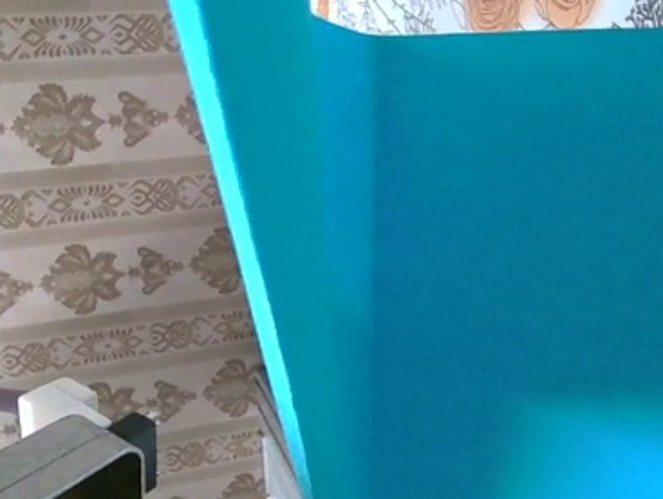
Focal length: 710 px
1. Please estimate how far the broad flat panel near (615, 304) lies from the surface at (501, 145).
Just about 3.7 cm.
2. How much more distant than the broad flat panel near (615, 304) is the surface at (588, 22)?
About 7.5 cm.
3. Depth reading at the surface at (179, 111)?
63.7 cm or so.
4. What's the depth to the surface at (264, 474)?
77.7 cm or so.
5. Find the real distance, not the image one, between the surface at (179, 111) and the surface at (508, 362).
That's roughly 55.0 cm.
